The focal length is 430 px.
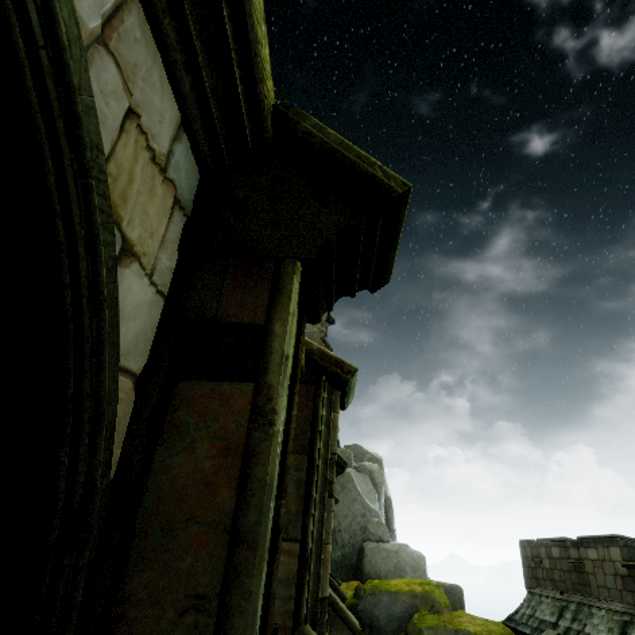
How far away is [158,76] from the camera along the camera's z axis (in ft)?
4.27

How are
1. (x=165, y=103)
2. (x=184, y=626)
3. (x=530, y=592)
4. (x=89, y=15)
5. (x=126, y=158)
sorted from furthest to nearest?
(x=530, y=592)
(x=165, y=103)
(x=126, y=158)
(x=184, y=626)
(x=89, y=15)

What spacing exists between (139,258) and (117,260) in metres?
0.09

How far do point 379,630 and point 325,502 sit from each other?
66.0 feet

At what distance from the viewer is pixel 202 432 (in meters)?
1.29

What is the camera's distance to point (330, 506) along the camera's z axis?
397 centimetres

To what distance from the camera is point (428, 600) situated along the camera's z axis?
19.8 metres

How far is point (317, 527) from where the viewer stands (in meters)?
3.85

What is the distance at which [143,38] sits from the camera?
1.20 metres

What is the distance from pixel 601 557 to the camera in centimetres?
1467

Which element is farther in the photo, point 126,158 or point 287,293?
point 287,293

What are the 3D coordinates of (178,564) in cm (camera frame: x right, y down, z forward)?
(-34, 61, 114)

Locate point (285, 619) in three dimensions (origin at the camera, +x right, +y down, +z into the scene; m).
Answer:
(-0.23, 2.32, 3.47)

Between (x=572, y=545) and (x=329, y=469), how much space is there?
715 inches

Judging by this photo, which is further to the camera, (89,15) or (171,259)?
(171,259)

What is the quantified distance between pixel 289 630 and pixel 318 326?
32481mm

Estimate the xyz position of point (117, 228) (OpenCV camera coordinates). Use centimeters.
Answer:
(-52, -24, 116)

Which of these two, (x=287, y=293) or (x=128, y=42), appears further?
(x=287, y=293)

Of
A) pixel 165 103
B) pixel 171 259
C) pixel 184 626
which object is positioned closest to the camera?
pixel 184 626

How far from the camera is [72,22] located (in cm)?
85

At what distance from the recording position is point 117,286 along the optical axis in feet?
3.65

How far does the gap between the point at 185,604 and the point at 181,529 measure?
0.17 metres

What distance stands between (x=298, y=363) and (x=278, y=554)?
27.2 inches
